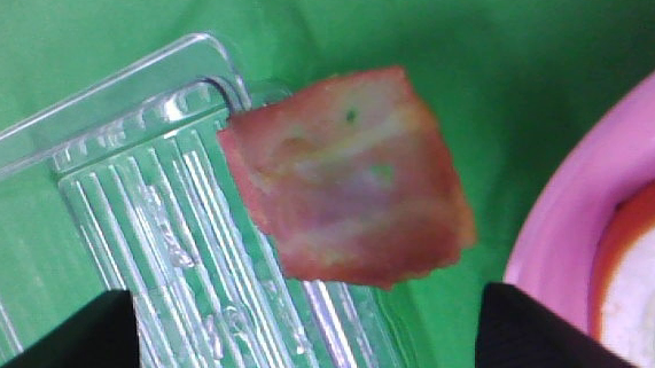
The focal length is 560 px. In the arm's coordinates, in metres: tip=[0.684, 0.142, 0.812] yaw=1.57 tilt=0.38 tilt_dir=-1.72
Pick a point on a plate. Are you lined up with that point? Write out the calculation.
Plate: pixel (626, 151)
Spot straight below the gripper: (388, 204)
Gap right in the image ≈ 0.064 m
Gap up in the image ≈ 0.030 m
Image right, in the arm's axes = (cos(yaw), sin(yaw)) = (cos(1.57), sin(1.57)) = (0.001, 1.000)
Image up, in the arm's axes = (-sin(yaw), cos(yaw)) = (-1.000, 0.001)
Move = gap right * image right + gap up * image up = 0.064 * (0.001, 1.000) + 0.030 * (-1.000, 0.001) = (-0.030, 0.064) m
New position = tip + move = (0.684, 0.142) + (-0.030, 0.064) = (0.654, 0.206) m
Distance to move = sqrt((-0.030)^2 + 0.064^2) = 0.071 m
Lined up (within 0.02 m)? 0.071 >= 0.02, so no
